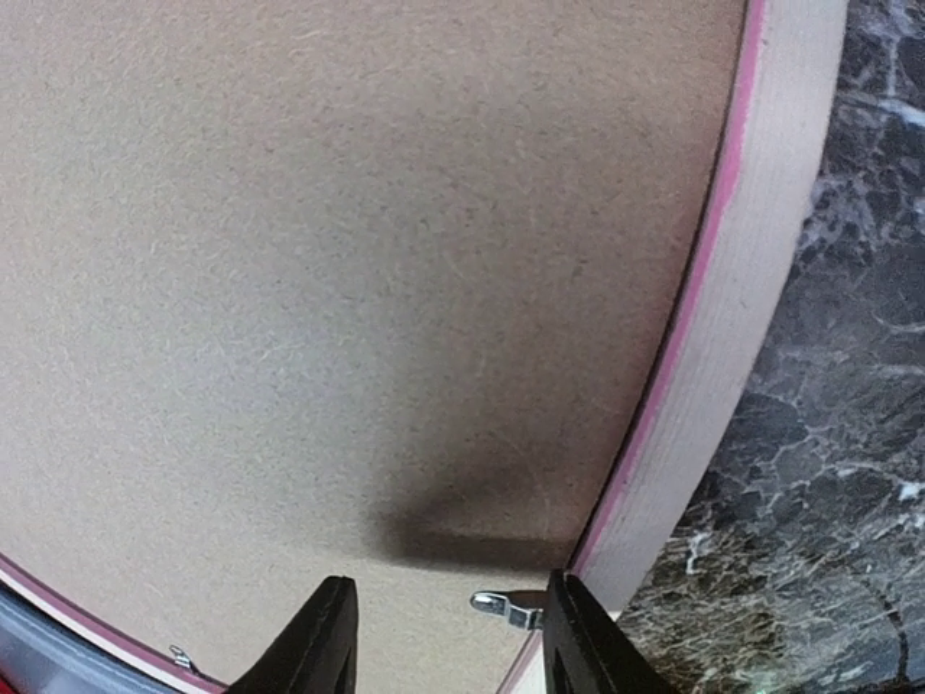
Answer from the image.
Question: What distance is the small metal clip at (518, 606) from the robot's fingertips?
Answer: approximately 20 millimeters

